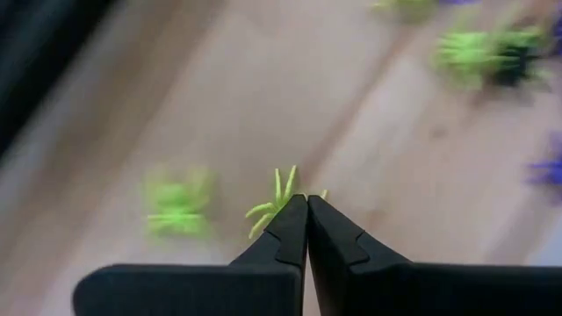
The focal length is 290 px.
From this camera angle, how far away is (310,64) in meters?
0.109

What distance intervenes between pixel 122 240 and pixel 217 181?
4.1cm

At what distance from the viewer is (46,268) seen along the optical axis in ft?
0.338

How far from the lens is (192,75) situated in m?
0.104

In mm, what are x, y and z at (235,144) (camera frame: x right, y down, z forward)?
(-18, -6, 108)

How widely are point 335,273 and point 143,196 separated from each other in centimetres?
7.5

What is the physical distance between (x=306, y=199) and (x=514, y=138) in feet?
0.323

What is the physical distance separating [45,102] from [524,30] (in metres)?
0.189

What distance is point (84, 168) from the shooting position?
0.333 feet

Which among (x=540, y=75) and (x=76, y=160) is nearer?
(x=76, y=160)

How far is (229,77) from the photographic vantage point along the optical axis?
0.105 m

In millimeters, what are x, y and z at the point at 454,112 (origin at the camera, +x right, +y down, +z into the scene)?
(72, -20, 119)

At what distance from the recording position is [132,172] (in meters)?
0.104

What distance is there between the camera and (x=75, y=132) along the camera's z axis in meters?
0.100

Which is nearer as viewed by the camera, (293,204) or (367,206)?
(293,204)

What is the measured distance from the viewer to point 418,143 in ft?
0.386

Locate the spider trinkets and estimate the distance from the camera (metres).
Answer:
[178, 206], 0.107 metres

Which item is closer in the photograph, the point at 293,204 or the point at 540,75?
the point at 293,204
